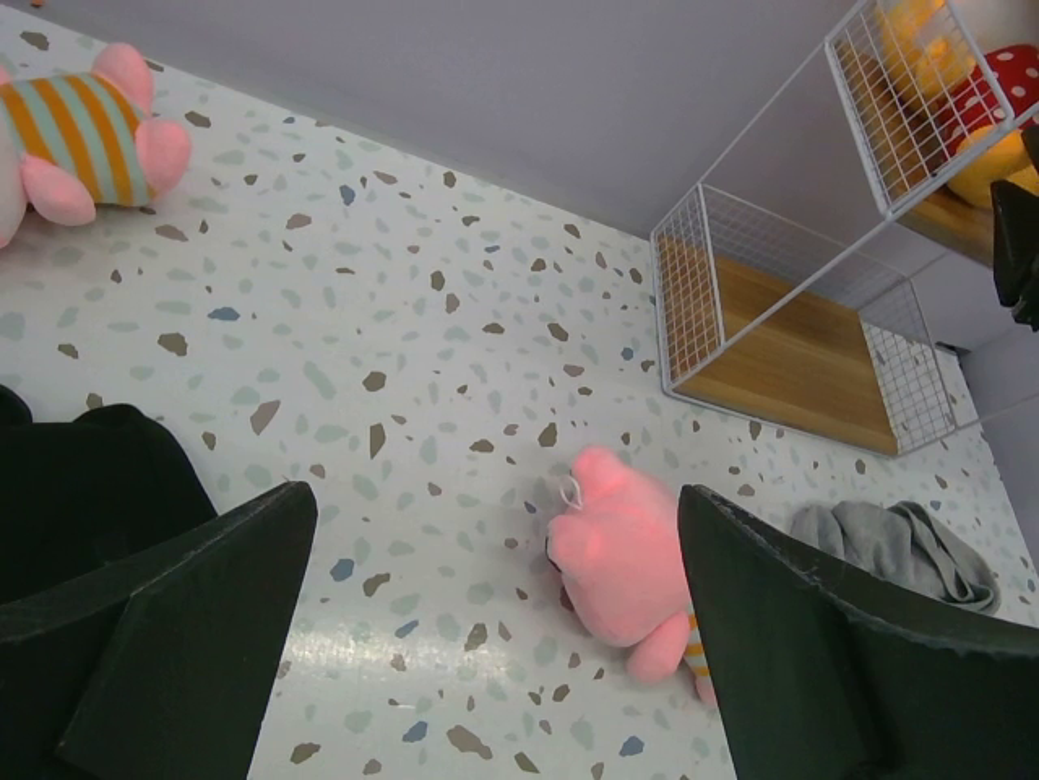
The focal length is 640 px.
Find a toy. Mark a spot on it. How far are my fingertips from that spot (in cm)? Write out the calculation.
Where the fingertips would meet: pixel (494, 499), depth: about 14.8 cm
Toy: pixel (611, 545), depth: about 38.8 cm
Ahead = object depth - fingertip depth = 38.8 - 14.8 = 24.0 cm
Right of the fingertips: about 5.8 cm
Down from the fingertips: about 6.7 cm
Distance = sqrt(ahead^2 + right^2 + down^2) = sqrt(24.0^2 + 5.8^2 + 6.7^2) = 25.6 cm
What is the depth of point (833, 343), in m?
0.710
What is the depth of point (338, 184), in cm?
52.1
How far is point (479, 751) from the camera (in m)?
0.375
